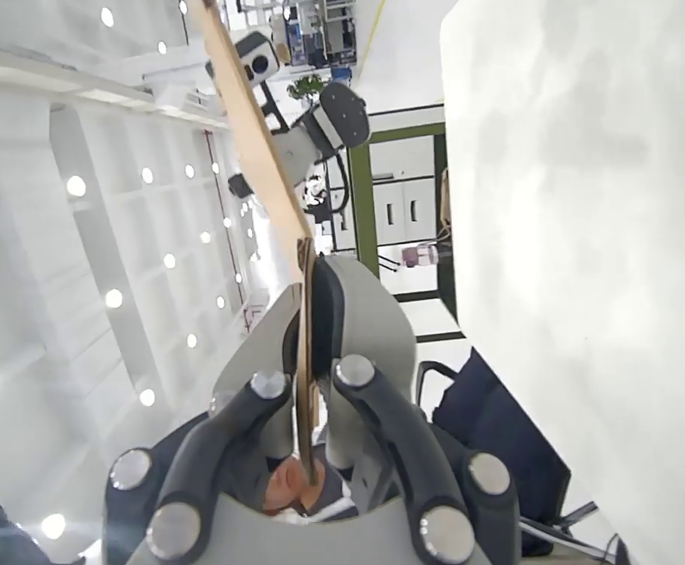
Between the point at (625,507) and the point at (45,532), the lens is nearest to the point at (625,507).
In terms of distance to the camera, between the point at (69,298) and the point at (178,383) the larger belongs to the point at (178,383).
In camera coordinates, the point at (33,323) has a depth of 3.7 m.
In this image, the depth of the point at (26,511) is roughly 3.2 m.
Between the point at (209,230) and the point at (26,511), the distance is 5.1 m.
The segment joining the point at (69,298) and the point at (178,383) has a length of 2.2 m.
